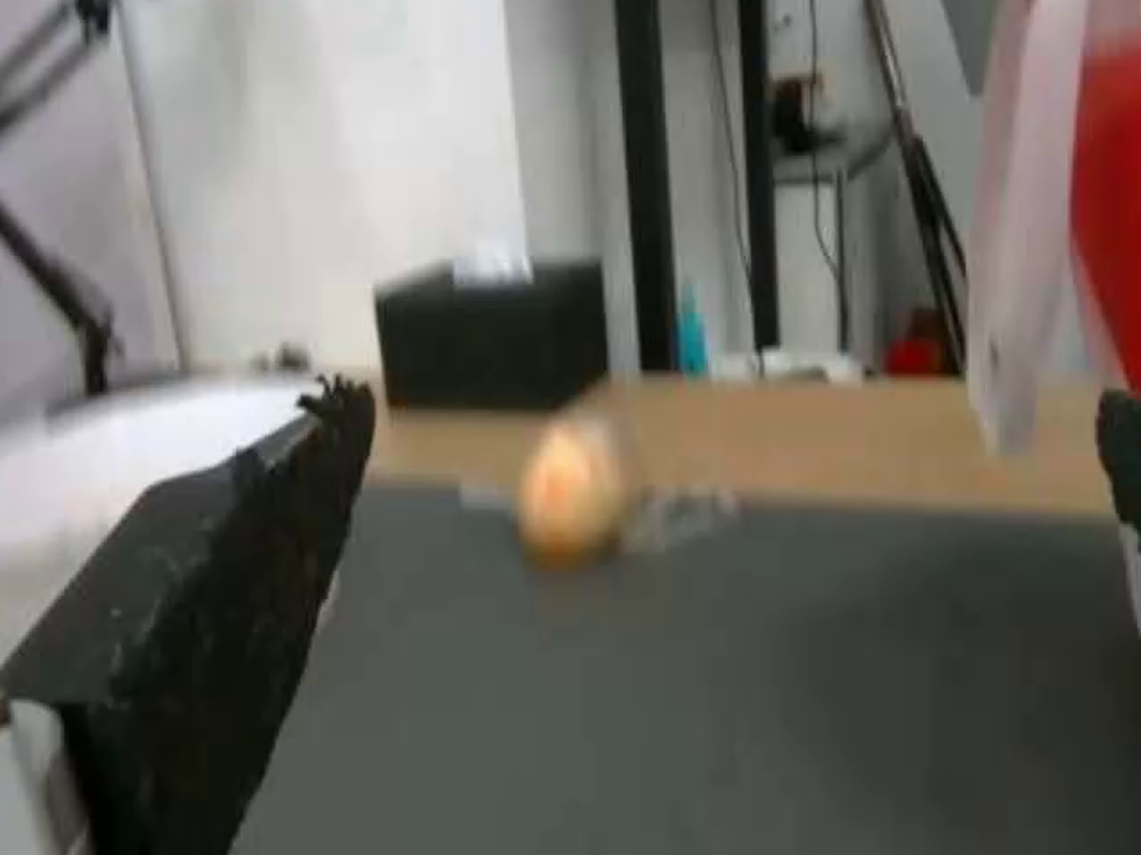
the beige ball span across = 0.07 meters.
